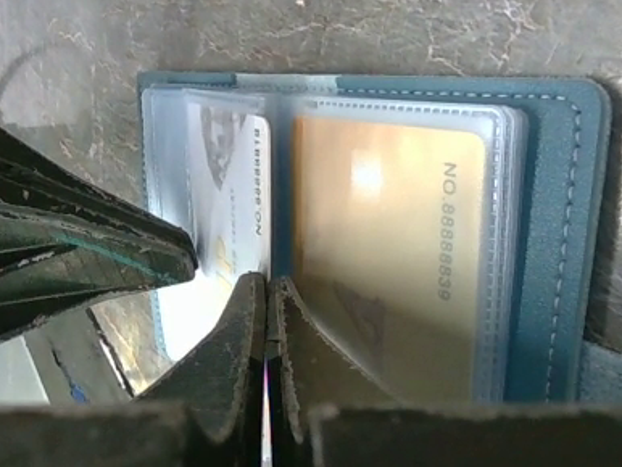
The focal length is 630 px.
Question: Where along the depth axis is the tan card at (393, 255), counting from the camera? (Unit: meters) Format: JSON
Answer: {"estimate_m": 0.125}

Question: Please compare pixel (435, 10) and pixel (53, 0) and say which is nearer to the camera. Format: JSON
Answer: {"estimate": "pixel (435, 10)"}

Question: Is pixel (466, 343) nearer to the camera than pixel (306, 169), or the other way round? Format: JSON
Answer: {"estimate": "pixel (466, 343)"}

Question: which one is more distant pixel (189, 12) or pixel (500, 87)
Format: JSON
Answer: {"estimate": "pixel (189, 12)"}

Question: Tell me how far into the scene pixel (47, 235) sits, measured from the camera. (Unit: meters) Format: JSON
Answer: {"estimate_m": 0.168}

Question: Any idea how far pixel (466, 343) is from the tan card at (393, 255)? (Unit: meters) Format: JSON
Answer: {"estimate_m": 0.022}

